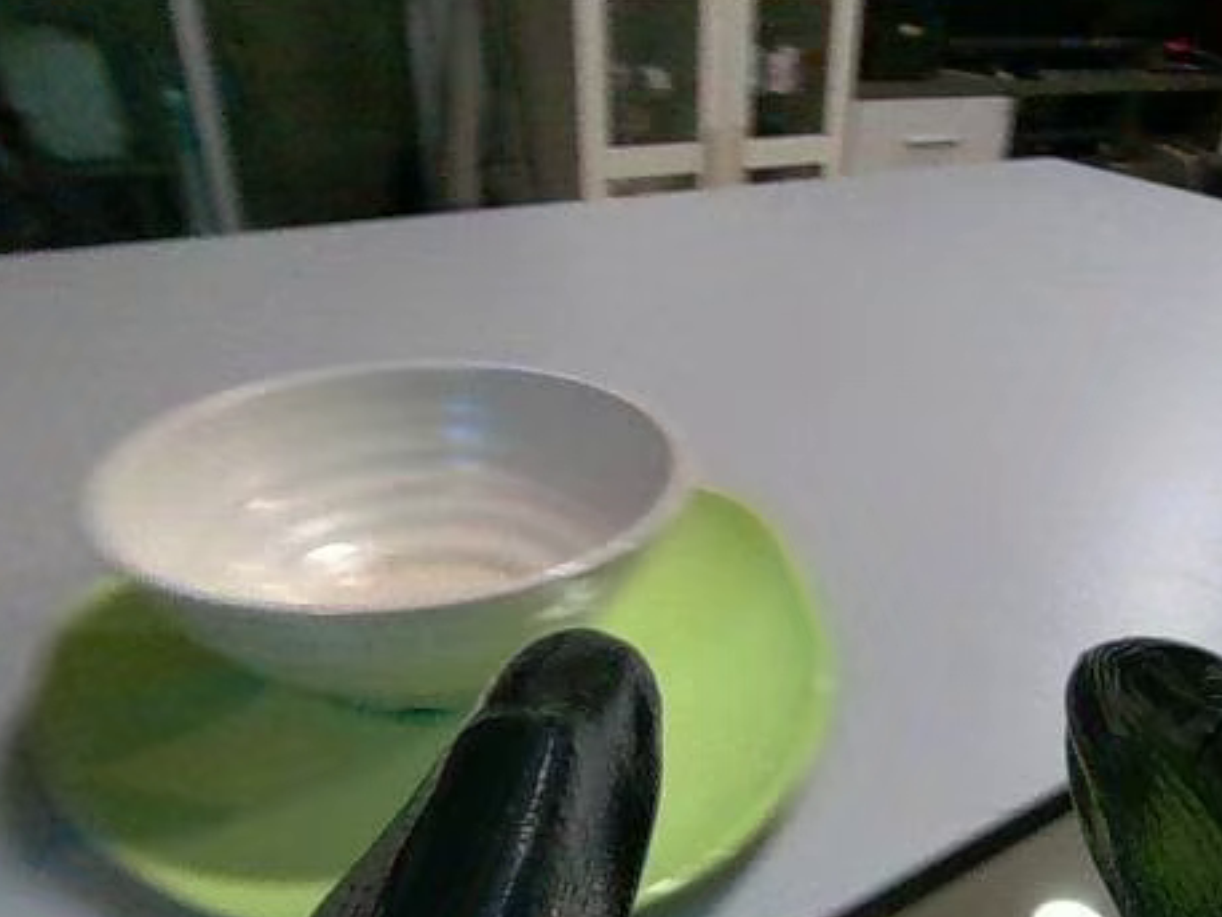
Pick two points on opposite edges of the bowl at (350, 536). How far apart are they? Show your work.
Physical size ≈ 13.7 cm
Endpoints: (92, 536), (653, 536)
Size in pixels = 653 − 92 = 561 px
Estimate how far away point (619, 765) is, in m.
0.086
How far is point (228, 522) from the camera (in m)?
0.314
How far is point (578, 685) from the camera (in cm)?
8.7
